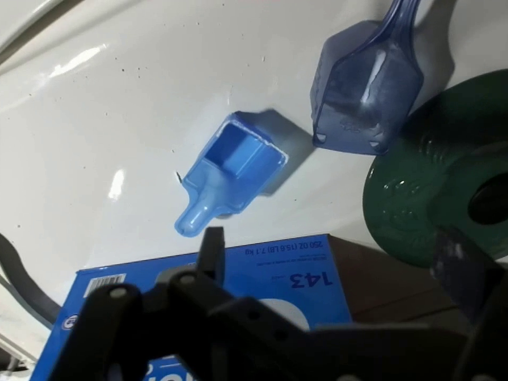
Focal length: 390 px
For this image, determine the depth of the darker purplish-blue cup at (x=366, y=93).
It's roughly 267 millimetres from the lens.
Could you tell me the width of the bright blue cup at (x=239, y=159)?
My estimate is 63 millimetres.
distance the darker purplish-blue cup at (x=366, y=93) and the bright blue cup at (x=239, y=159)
It's about 142 millimetres.
